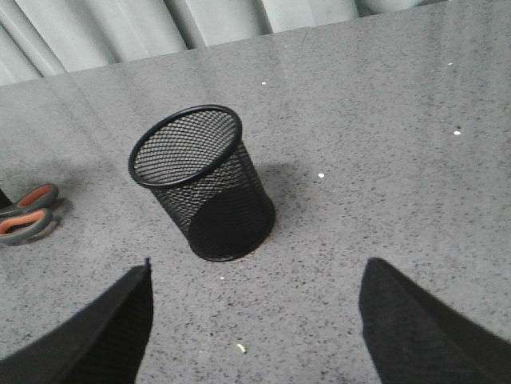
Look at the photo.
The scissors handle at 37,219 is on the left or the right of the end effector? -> left
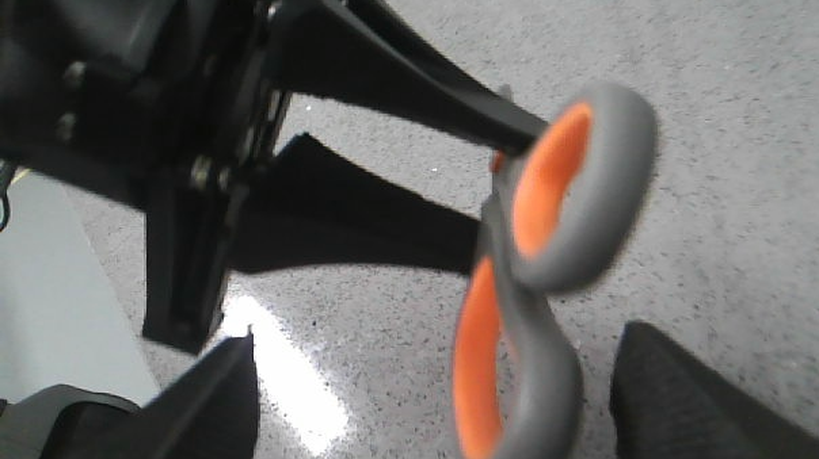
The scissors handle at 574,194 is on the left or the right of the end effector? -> right
